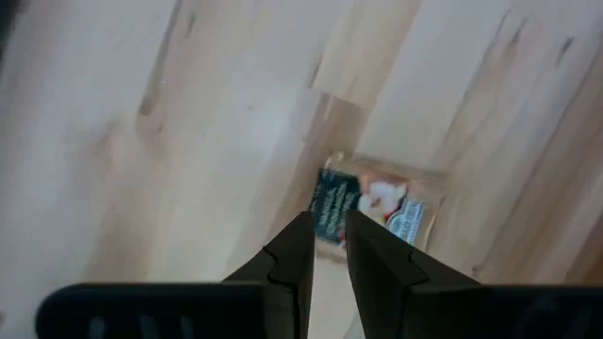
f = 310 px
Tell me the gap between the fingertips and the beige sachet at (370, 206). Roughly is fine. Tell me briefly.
My estimate: 74 mm.
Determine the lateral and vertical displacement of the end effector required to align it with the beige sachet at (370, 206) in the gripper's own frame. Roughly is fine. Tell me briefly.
The gripper should go 29 mm right and 24 mm down.
